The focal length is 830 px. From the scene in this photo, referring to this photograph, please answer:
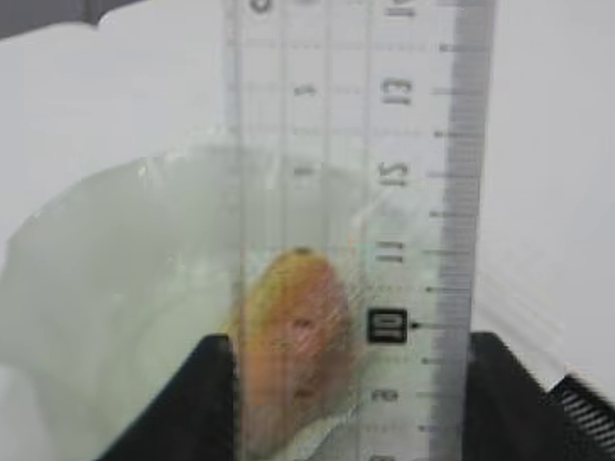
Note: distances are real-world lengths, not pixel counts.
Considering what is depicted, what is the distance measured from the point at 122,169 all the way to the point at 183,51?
0.24 meters

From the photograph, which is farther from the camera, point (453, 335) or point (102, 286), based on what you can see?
point (102, 286)

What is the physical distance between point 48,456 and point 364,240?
0.33 metres

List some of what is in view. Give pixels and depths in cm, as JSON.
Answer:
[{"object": "ruler", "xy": [357, 147], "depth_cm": 10.1}]

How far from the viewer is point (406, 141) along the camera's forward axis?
0.10 meters

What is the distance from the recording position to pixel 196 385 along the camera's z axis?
0.10 m

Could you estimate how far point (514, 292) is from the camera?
48.2 centimetres

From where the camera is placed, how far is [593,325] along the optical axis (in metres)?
0.47

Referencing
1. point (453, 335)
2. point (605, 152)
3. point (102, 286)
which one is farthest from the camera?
point (605, 152)

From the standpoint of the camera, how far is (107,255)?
1.486 feet

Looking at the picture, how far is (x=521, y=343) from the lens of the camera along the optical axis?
1.489 ft

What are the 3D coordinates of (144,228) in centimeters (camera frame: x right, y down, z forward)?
(-9.1, -0.1, 47.0)

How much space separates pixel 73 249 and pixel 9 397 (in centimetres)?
7.8

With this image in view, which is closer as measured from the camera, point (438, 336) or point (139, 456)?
point (139, 456)

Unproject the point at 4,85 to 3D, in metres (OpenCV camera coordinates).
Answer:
(-0.226, -0.109, 0.631)

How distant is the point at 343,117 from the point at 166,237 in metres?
0.39

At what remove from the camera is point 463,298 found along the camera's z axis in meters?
0.11

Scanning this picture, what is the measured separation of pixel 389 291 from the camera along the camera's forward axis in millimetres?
108
